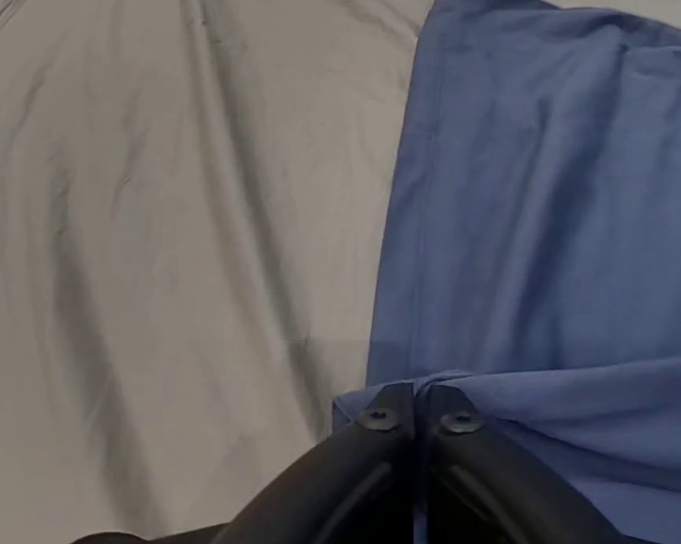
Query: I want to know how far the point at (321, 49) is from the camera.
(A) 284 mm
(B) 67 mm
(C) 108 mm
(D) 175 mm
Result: A
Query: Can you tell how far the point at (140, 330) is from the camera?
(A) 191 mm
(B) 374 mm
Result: A
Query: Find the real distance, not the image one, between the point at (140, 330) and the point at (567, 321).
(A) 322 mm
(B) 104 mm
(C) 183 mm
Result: C
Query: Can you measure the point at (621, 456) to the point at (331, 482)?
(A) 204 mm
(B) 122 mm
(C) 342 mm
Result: B
